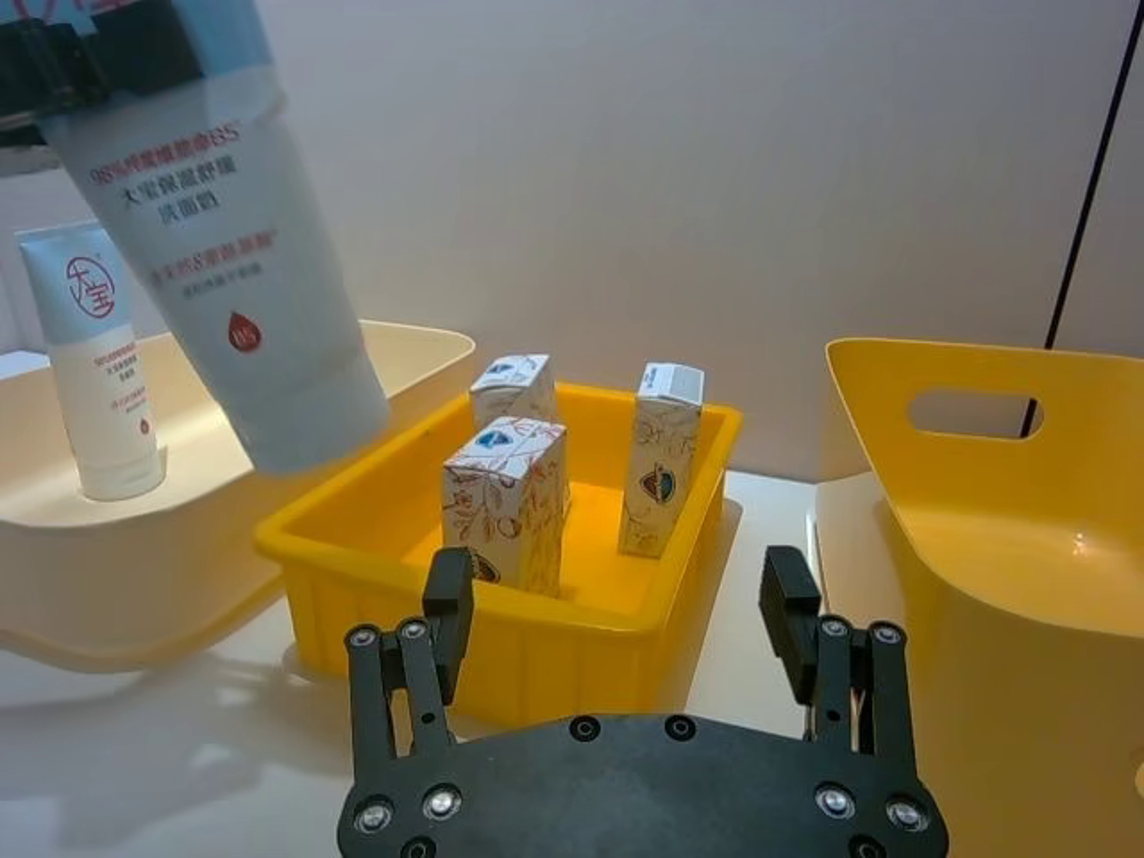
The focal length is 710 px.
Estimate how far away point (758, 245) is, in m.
0.470
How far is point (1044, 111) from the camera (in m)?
0.390
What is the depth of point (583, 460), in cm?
49.0
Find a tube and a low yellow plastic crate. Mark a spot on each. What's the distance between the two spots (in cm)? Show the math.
Tube: at (77, 272), depth ≈ 41.8 cm
Low yellow plastic crate: at (614, 644), depth ≈ 24.6 cm
Difference across the image ≈ 35.6 cm
Depth difference = 41.8 - 24.6 = 17.2 cm
Distance = sqrt(difference across the image^2 + depth difference^2) = sqrt(35.6^2 + 17.2^2) = 39.5 cm
